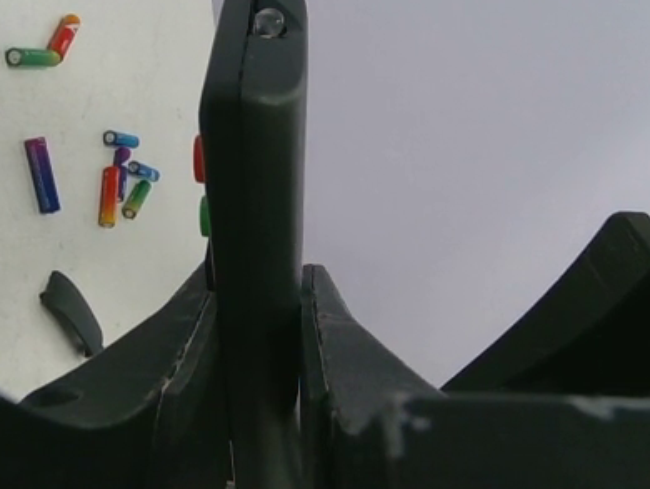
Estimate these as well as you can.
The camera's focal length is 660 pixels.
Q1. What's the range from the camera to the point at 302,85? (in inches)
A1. 3.4

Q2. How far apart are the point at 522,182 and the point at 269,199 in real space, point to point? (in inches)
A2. 29.9

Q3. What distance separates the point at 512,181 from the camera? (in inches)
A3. 31.8

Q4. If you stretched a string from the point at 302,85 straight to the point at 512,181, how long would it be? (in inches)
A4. 29.9

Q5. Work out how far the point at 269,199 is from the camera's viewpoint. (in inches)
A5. 3.6

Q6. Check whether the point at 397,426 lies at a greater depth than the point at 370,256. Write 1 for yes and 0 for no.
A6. 0

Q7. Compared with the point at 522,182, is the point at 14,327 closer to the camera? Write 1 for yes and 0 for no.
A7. 1

